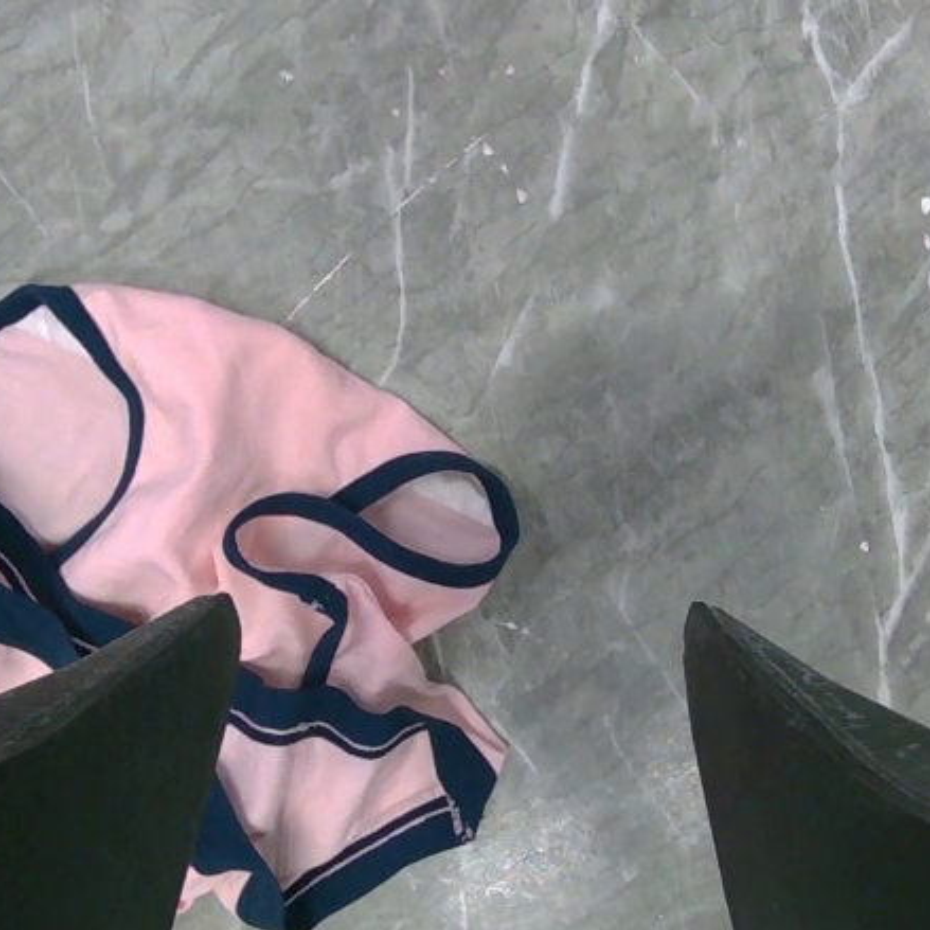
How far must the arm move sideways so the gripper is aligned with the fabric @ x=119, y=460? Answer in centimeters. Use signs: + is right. -10.1
